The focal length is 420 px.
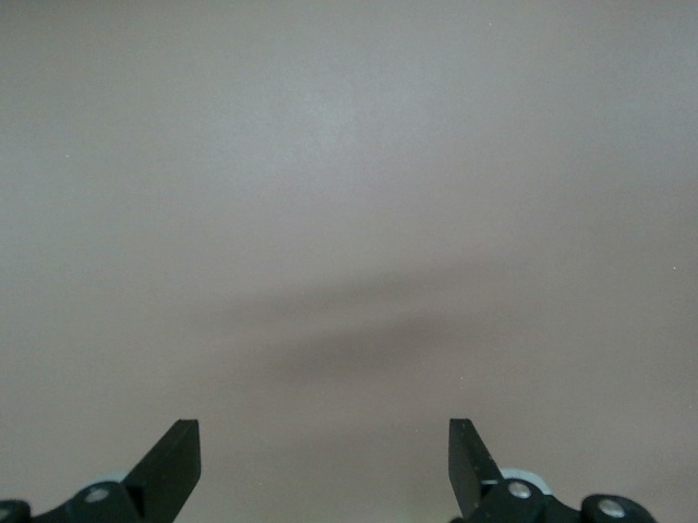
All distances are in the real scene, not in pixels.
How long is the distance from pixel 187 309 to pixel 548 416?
55.4 centimetres

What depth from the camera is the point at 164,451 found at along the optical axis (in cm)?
12.6

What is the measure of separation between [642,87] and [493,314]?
1.169ft

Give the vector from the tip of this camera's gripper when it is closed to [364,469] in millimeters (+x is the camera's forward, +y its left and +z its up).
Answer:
(478, -29, -248)

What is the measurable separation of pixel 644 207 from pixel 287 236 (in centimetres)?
49.3

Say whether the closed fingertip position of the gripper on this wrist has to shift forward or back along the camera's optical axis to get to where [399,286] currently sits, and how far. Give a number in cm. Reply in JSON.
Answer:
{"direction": "forward", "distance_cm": 42.6}

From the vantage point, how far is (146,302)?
583 mm

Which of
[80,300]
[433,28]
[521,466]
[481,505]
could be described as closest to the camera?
[481,505]

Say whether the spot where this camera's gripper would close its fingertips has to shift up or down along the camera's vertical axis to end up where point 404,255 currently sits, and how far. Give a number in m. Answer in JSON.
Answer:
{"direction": "up", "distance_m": 0.077}

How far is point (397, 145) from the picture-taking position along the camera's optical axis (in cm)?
55.4

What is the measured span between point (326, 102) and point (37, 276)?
0.456 m

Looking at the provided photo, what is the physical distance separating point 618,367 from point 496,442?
0.213 meters

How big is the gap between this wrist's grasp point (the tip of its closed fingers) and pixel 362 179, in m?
0.435

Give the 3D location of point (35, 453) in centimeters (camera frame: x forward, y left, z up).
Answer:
(62.0, 46.8, -27.7)

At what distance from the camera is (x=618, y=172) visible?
569 millimetres

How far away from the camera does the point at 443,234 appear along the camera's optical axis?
579 millimetres

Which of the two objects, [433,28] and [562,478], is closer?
[433,28]

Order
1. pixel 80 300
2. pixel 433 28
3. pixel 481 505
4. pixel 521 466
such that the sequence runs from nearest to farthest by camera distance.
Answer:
pixel 481 505, pixel 433 28, pixel 80 300, pixel 521 466

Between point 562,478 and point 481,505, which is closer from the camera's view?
point 481,505

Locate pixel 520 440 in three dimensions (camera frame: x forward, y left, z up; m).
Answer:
(0.641, -0.257, -0.267)

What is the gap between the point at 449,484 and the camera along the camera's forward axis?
0.651 m

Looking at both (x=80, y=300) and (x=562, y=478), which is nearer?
(x=80, y=300)

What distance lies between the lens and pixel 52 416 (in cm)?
61.0

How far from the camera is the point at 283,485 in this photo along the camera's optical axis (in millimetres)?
643

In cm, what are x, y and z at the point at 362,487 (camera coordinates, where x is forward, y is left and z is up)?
(64.8, -1.6, -34.2)

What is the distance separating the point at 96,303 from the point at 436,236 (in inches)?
18.84

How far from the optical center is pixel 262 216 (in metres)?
0.566
